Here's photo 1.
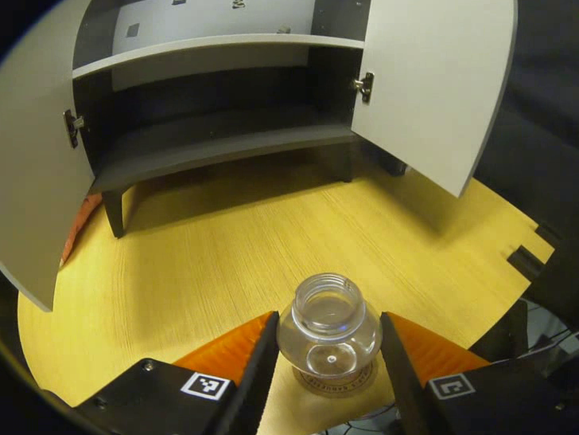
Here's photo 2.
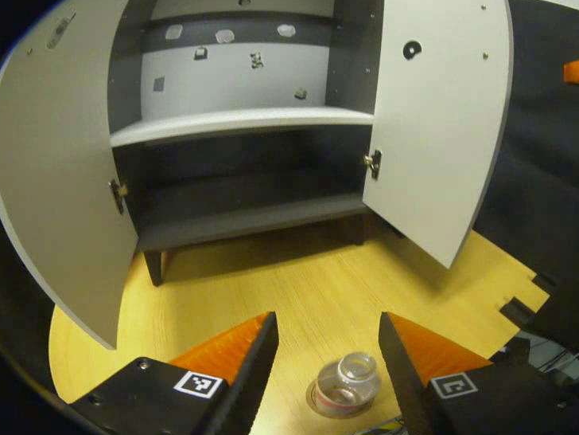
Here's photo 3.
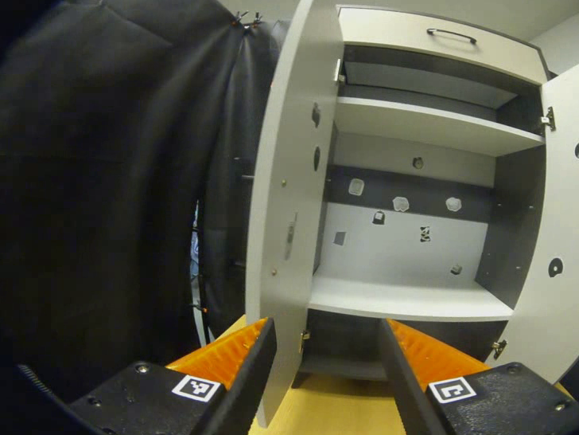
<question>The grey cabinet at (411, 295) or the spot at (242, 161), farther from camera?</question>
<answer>The spot at (242, 161).</answer>
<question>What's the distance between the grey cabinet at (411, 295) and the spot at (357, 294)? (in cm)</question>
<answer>12.6 centimeters.</answer>
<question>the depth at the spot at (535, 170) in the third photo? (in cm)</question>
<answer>34.7 centimeters.</answer>
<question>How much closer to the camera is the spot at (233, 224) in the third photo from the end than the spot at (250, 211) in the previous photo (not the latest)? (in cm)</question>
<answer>6.2 centimeters.</answer>
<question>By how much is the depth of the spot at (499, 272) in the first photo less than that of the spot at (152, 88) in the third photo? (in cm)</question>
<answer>18.2 centimeters.</answer>
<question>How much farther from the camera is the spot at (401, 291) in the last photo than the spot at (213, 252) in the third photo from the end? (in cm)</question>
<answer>19.5 centimeters.</answer>
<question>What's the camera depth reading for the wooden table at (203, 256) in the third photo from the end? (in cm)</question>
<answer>32.6 centimeters.</answer>
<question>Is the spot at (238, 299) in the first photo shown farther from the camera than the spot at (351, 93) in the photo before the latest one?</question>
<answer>Nope.</answer>
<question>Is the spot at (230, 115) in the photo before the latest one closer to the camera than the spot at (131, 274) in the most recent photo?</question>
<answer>Yep.</answer>
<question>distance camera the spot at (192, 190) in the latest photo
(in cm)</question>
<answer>68.6 centimeters.</answer>
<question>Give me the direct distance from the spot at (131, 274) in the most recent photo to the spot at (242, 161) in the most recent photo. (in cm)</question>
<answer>48.8 centimeters.</answer>
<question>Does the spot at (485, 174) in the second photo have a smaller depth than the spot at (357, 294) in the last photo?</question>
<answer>Yep.</answer>
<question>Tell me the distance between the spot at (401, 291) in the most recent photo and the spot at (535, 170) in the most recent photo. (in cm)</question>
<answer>45.3 centimeters.</answer>
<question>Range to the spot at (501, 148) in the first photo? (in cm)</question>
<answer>63.3 centimeters.</answer>
